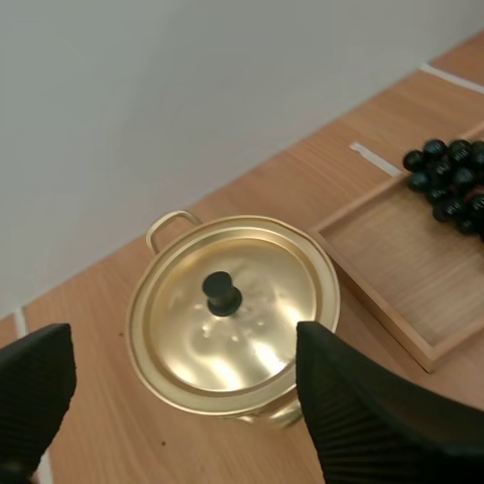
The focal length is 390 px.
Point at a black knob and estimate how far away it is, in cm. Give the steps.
Location: (224, 296)
Opposite edges: (211, 275), (231, 313)
Span in the image = √((231 − 211)² + (313 − 275)²) = 43 px
Real span ≈ 3.2 cm
Depth = focal length × real span / span in the image = 390 × 3.2 / 43 = 29.0 cm
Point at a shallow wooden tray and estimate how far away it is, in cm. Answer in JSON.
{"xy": [437, 286], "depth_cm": 32.9}
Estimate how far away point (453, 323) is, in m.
0.31
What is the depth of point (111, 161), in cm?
40.6
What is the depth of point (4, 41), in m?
0.30
